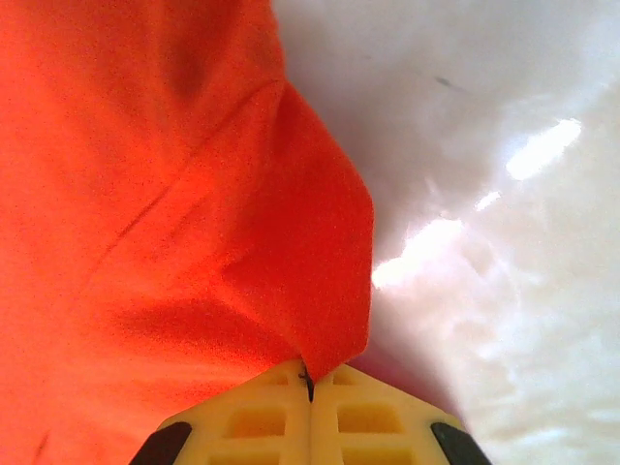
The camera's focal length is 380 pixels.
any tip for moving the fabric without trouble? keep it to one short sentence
keep a firm pinch on it and lift slowly so it doesn't slip or snag.
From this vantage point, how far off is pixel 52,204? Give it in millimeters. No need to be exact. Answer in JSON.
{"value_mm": 112}
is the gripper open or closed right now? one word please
closed
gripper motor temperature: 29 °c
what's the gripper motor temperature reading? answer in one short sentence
the gripper motor is at 29 °c.
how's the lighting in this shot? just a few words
bright, with glare on the right
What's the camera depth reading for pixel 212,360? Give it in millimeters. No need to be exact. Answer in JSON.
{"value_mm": 116}
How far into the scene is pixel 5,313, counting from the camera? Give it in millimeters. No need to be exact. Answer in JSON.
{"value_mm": 135}
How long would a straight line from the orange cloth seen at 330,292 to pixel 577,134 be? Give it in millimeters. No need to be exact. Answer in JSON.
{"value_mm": 67}
